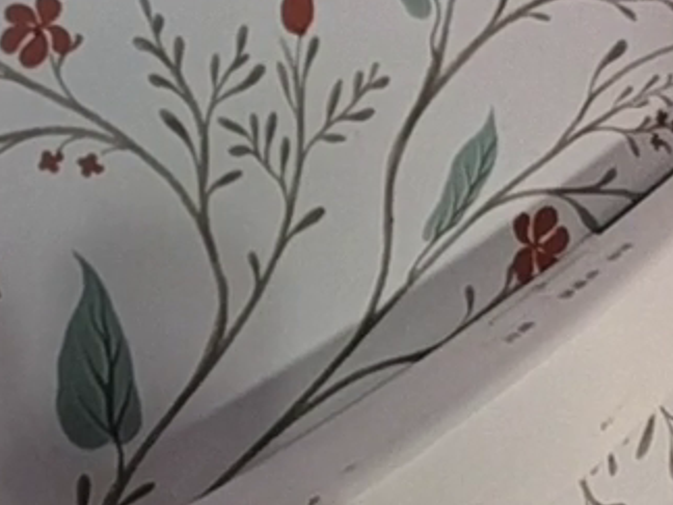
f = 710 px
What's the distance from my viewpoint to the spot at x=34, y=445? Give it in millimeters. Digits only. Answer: 108
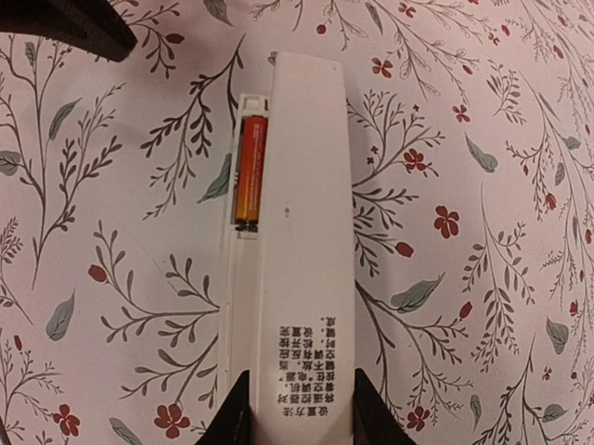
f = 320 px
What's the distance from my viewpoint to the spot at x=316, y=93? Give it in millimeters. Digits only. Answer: 110
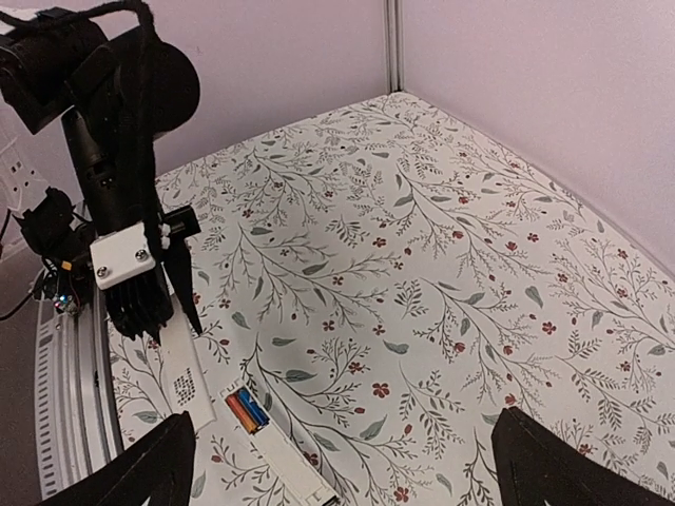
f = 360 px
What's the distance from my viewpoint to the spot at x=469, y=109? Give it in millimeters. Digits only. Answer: 658
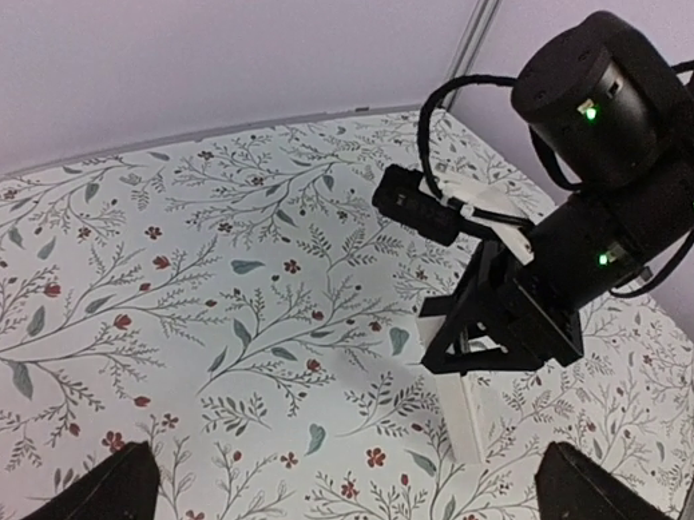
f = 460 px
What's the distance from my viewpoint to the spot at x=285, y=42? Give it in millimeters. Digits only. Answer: 559
